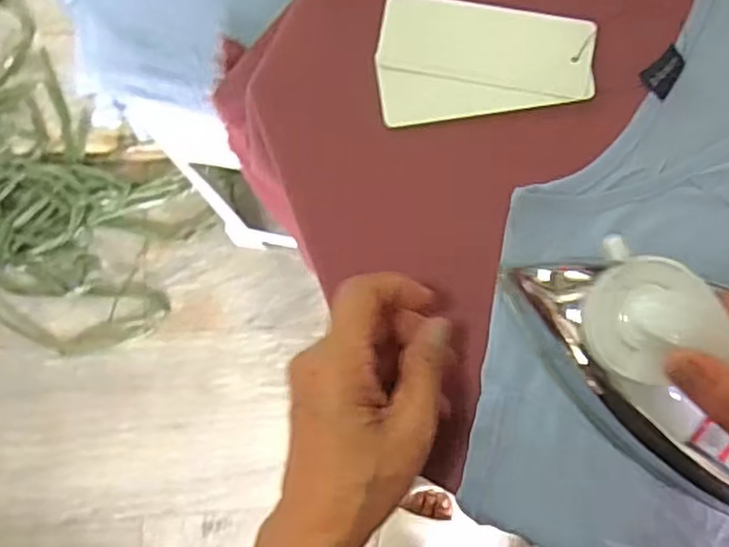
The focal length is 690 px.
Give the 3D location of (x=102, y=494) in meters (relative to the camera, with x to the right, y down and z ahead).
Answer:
(-0.408, 0.359, 1.208)

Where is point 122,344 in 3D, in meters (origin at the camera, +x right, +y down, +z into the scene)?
(-0.386, 0.121, 1.247)

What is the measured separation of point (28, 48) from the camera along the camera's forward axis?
1281mm

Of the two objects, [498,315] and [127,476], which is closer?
[498,315]

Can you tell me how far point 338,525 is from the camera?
0.986 feet

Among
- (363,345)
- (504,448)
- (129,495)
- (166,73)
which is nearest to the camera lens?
(363,345)

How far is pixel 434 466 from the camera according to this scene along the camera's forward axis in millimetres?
375

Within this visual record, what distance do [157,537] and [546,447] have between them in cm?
98.4

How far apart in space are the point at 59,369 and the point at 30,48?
52.7 centimetres

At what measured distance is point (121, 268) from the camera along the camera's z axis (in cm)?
127.2

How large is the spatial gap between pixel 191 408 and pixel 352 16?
0.930 metres

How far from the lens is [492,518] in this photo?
0.371 metres

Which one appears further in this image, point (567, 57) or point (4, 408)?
point (4, 408)

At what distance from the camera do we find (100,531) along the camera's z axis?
1197 millimetres

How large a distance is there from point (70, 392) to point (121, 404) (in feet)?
0.286

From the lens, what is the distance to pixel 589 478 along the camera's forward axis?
361 millimetres

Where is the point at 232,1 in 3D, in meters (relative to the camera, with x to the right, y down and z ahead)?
(-0.108, -0.238, 0.657)

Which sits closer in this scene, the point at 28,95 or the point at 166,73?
the point at 166,73

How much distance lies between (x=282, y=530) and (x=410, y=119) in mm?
228

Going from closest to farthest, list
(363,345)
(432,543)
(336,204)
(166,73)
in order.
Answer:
(363,345)
(336,204)
(166,73)
(432,543)

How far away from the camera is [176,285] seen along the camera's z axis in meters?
1.256

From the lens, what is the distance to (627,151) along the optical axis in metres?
0.376

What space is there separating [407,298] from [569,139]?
0.467 feet
